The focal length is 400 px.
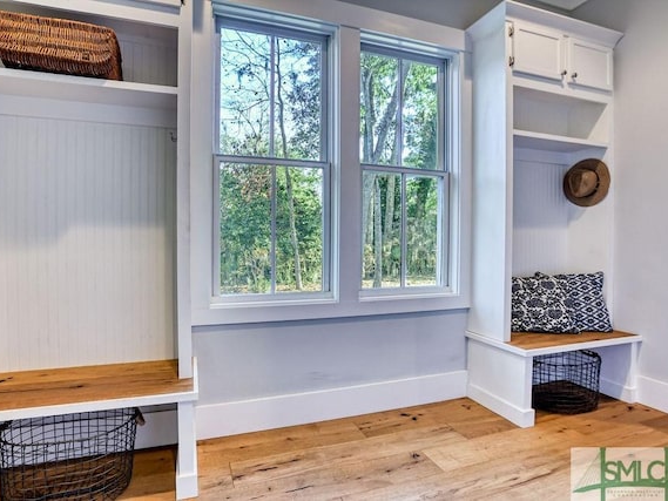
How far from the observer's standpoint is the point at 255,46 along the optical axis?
2.26 meters

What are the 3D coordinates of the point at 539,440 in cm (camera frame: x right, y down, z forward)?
(109, 101, 215)

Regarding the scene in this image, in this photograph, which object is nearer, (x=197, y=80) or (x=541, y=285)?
(x=197, y=80)

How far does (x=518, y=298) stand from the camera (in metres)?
2.72

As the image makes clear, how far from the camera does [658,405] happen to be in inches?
100

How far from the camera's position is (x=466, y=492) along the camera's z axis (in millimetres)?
1697

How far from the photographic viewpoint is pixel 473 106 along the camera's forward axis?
265 centimetres

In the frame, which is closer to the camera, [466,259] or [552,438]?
[552,438]

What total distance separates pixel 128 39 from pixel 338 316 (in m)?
1.82

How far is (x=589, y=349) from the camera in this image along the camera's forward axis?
2.67 m

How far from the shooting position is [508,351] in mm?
2384

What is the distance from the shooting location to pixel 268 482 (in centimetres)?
175

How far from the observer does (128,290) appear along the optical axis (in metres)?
2.00

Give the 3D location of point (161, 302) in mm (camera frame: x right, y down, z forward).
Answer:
(-899, 269, 2053)

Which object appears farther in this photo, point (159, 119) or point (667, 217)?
point (667, 217)

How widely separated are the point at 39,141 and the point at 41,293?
0.72 metres

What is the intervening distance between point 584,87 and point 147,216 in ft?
9.36

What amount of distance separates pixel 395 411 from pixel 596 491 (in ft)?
3.49

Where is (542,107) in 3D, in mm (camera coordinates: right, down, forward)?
(1506, -1033, 2927)

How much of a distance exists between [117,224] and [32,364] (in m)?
0.76

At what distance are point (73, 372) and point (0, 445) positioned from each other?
1.18 feet
